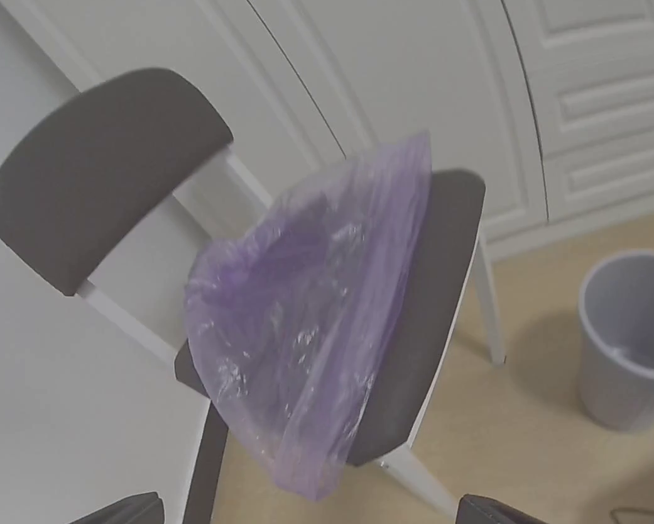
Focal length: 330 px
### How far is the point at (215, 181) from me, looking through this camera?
74 cm

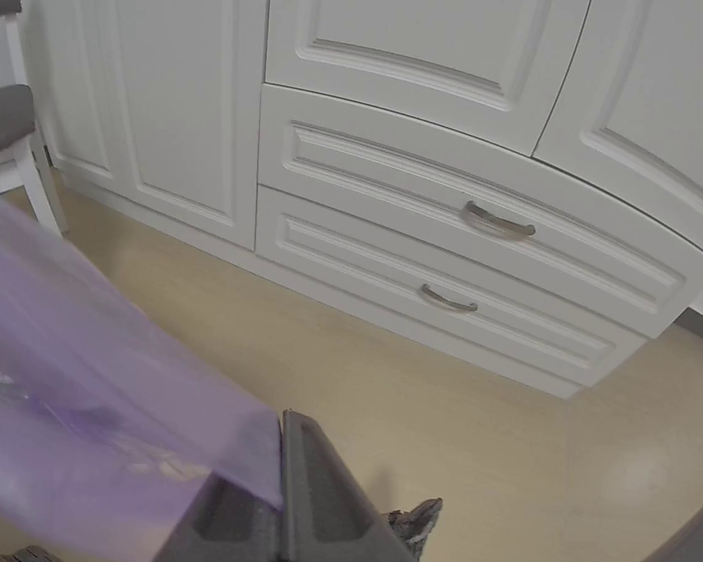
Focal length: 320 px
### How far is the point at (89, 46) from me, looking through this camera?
42 cm

